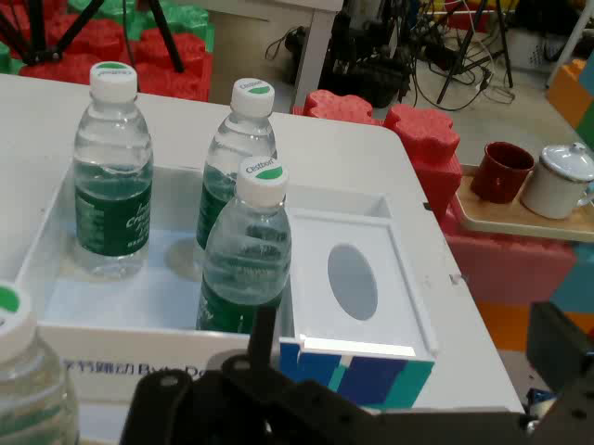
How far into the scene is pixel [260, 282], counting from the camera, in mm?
371 mm.
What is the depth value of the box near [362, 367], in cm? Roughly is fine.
40 cm from the camera.
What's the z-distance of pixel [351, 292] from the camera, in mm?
Depth: 453 mm.
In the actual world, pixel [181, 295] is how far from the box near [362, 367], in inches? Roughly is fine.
Roughly 7 in in a straight line.
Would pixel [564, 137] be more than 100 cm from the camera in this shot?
Yes
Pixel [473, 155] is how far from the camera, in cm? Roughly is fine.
I'd say 201 cm.
